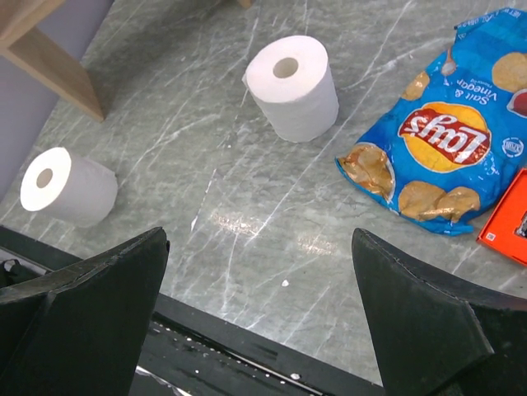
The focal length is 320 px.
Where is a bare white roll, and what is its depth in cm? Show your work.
Pixel: (68, 187)
Endpoints: (60, 218), (79, 156)
Size in the image = √((79 - 60)² + (218 - 156)²) = 65 px
Real size ≈ 10.7 cm
Distance from the camera = focal length × real size / size in the image = 320 × 10.7 / 65 = 52.7 cm
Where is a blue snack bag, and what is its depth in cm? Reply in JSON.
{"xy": [438, 160], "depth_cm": 39.7}
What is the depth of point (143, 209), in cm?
55.9
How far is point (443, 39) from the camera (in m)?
0.48
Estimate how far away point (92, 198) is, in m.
0.55
